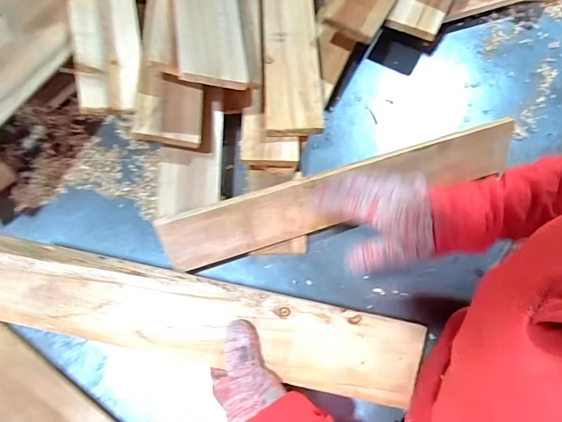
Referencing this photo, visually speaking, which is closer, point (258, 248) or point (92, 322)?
point (92, 322)

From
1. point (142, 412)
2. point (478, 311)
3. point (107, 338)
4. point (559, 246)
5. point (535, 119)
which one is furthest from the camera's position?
point (535, 119)

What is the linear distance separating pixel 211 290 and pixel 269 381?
0.098m

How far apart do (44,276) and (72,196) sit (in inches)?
8.68

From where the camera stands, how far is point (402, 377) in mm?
357

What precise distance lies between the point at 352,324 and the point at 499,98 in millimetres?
476

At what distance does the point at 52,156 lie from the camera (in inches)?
22.40

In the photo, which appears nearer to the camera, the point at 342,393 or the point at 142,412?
the point at 342,393

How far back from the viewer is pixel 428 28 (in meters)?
0.578

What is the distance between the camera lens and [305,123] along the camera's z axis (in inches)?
20.22

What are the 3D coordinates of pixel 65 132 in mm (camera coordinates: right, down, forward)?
(-333, -121, 581)

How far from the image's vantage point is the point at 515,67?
62.9cm

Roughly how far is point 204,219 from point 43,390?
0.283 metres

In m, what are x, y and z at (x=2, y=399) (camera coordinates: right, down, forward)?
(-0.329, 0.223, 0.444)

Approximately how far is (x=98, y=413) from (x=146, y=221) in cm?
24.5

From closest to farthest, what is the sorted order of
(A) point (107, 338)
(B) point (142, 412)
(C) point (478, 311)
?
(C) point (478, 311)
(A) point (107, 338)
(B) point (142, 412)

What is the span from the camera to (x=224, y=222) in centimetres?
47.2

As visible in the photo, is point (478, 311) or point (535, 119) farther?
point (535, 119)

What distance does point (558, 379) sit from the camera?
17.2 cm

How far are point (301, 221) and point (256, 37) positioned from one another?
0.917 ft

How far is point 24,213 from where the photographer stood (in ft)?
1.760

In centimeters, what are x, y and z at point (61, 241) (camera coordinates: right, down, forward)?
(-30.5, 4.2, 52.1)

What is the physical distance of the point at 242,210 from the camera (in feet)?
1.540
